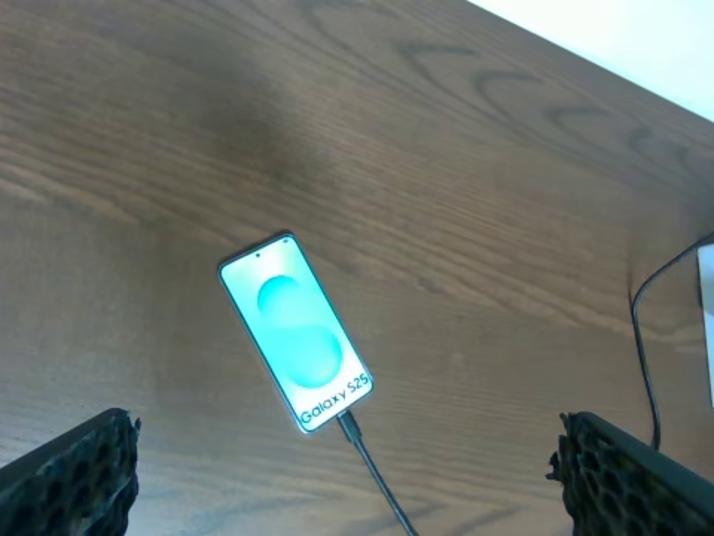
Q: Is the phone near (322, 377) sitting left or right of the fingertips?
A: left
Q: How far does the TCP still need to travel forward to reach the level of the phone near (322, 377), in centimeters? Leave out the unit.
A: 23.5
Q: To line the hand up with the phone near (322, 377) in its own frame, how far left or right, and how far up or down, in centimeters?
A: left by 2.0 / down by 17.3
